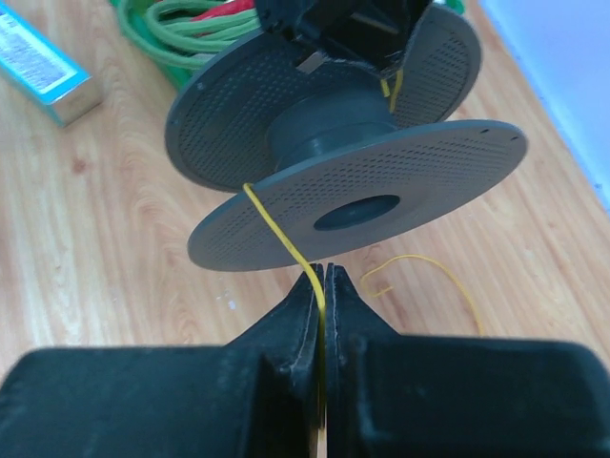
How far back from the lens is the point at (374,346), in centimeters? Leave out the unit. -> 3.4
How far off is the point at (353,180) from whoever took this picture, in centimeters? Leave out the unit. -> 17.5
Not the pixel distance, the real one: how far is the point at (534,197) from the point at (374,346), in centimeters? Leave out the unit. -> 54.7
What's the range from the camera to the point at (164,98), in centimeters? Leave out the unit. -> 44.5
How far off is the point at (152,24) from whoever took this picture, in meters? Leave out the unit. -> 0.383
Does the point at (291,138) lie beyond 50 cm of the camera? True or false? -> false
